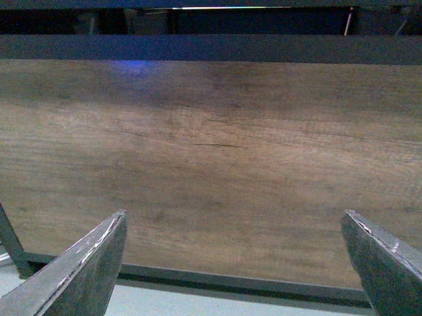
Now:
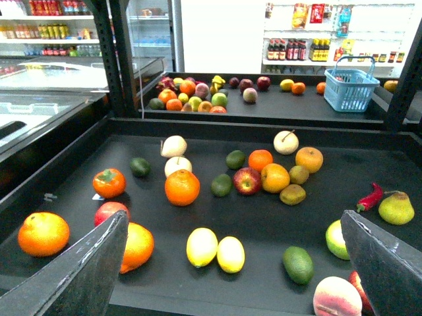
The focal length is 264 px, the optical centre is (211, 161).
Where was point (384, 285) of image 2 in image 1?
on the gripper
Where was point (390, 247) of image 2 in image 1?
on the gripper
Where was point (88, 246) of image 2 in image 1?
on the gripper
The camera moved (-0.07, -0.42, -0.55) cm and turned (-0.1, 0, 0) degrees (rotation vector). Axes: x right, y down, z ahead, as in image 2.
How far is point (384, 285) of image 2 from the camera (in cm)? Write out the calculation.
In image 1: it moves with the camera, so can't triangulate
Estimated depth ~ 8.0 cm
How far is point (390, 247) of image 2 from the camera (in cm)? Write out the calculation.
In image 1: it moves with the camera, so can't triangulate
Estimated depth ~ 7.7 cm
